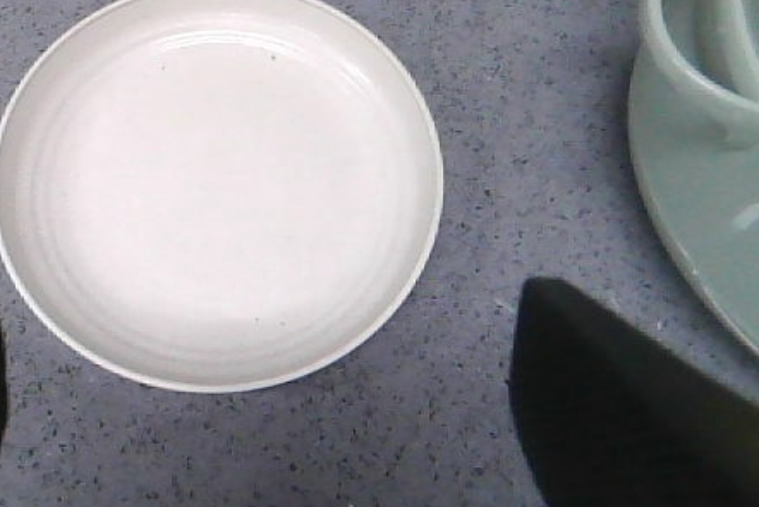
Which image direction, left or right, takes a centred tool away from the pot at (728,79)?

Left.

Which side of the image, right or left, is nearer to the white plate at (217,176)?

Left.

